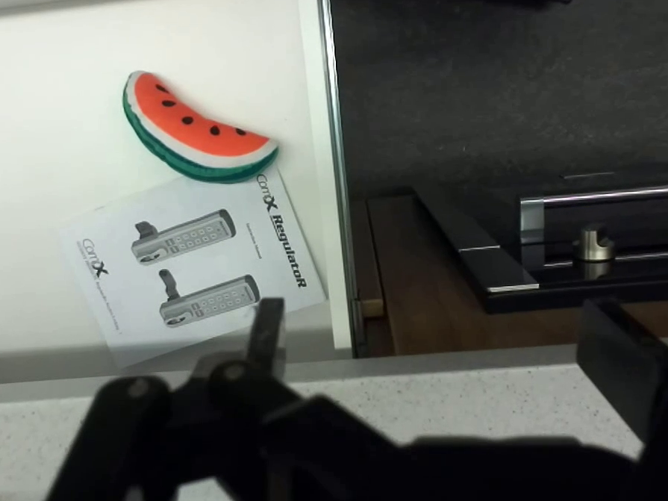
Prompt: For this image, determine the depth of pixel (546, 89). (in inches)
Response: 44.7in.

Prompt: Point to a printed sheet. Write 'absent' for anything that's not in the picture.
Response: (202, 267)

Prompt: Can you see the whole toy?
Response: Yes.

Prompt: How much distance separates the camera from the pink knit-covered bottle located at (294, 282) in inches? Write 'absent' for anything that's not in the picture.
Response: absent

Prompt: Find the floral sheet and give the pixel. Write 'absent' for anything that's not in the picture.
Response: absent

